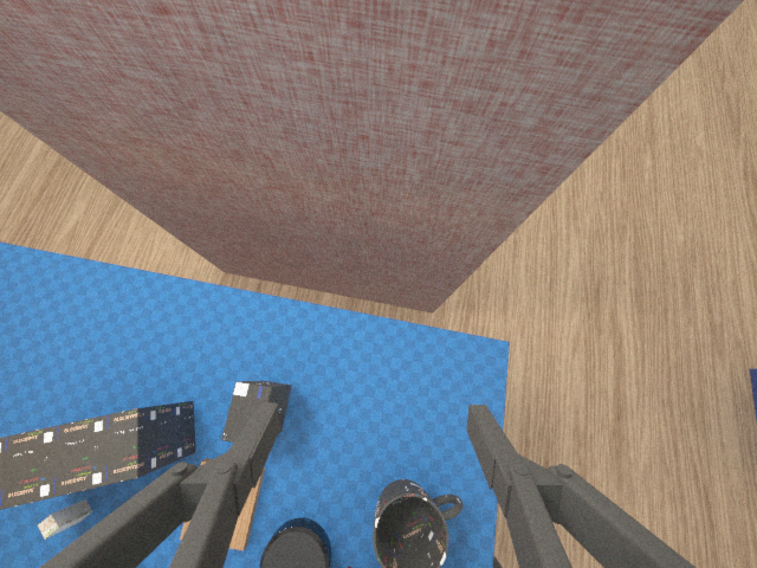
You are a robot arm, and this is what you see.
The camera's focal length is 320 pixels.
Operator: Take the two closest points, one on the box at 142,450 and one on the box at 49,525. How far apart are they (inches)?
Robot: 1.0
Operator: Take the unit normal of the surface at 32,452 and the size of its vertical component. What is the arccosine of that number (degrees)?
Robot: 0
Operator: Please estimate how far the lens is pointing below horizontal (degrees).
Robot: 74
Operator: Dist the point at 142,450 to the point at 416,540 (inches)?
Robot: 14.0
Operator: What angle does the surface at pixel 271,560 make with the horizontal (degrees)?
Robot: 1
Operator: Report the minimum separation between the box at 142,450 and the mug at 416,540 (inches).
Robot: 10.2
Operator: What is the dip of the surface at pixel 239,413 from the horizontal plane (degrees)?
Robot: 0
